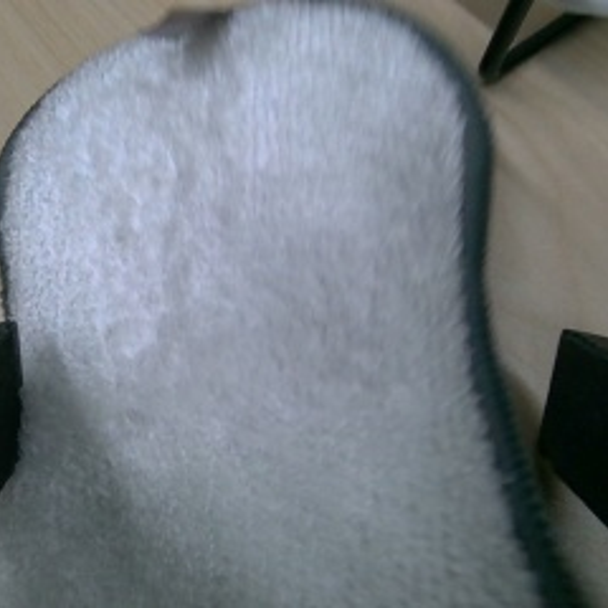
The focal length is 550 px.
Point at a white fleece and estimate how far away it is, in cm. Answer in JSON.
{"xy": [257, 472], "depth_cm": 8.6}
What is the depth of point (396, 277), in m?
0.094
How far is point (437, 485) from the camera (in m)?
0.082
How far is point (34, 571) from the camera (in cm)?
8.4
